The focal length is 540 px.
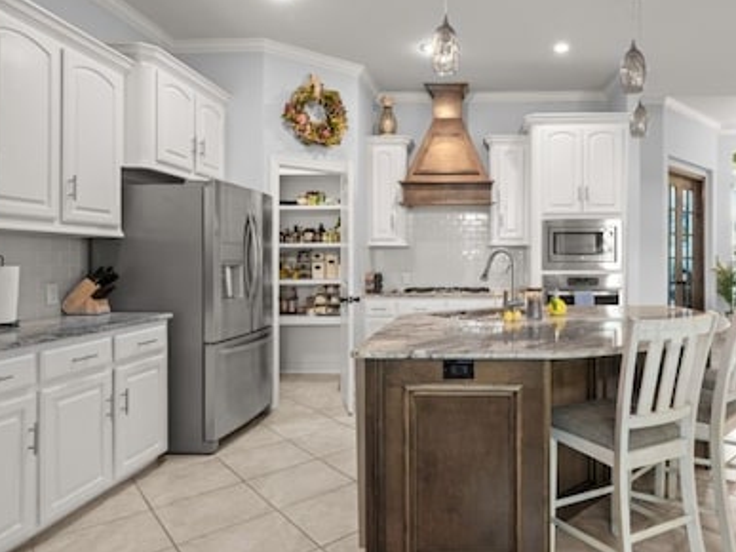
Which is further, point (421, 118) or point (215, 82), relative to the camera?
point (421, 118)

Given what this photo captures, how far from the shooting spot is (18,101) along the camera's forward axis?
291 cm

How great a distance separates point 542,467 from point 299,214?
4.26m

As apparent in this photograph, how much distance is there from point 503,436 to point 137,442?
219cm

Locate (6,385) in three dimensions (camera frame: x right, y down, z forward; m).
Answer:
(-1.37, 0.44, 2.37)

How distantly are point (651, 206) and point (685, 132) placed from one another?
1353mm

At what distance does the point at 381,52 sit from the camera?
474 cm

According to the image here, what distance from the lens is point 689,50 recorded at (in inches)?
165

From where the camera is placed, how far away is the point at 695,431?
182 cm

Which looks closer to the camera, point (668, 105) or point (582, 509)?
point (582, 509)

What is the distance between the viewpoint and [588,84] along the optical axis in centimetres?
513

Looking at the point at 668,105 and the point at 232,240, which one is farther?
the point at 668,105

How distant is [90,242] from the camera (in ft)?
12.4

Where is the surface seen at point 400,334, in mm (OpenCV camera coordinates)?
(144, 240, 2217)

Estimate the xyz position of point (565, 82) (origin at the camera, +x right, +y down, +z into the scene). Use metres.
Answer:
(1.95, -1.88, 5.13)

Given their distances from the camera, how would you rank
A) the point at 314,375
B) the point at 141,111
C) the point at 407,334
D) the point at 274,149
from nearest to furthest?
the point at 407,334 → the point at 141,111 → the point at 274,149 → the point at 314,375

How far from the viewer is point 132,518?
2700 mm

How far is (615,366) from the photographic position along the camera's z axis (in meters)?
2.24

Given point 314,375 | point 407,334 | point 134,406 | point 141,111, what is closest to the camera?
point 407,334

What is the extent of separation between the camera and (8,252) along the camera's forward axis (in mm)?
3274

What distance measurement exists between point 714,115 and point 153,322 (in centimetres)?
674

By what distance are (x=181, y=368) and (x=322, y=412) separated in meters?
1.21

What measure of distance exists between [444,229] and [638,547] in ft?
13.0
